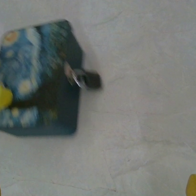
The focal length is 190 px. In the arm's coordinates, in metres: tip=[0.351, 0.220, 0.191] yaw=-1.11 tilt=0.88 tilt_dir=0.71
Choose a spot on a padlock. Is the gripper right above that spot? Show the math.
Padlock: at (91, 79)
Where the gripper would land: (130, 188)
Offset right in the picture: about -0.043 m
Offset up in the picture: about 0.162 m
Picture right, in the arm's axes = (cos(yaw), sin(yaw)) = (cos(-1.11), sin(-1.11)) = (0.445, -0.896)
Picture up, in the arm's axes = (-sin(yaw), cos(yaw)) = (0.896, 0.445)
Move = offset right * picture right + offset up * picture up = -0.043 * (0.445, -0.896) + 0.162 * (0.896, 0.445) = (0.126, 0.111) m
Goal = tip + move = (0.351, 0.220) + (0.126, 0.111) = (0.477, 0.331) m
Distance to move = sqrt(0.126^2 + 0.111^2) = 0.168 m
Lined up (within 0.02 m)? 0.168 >= 0.02, so no
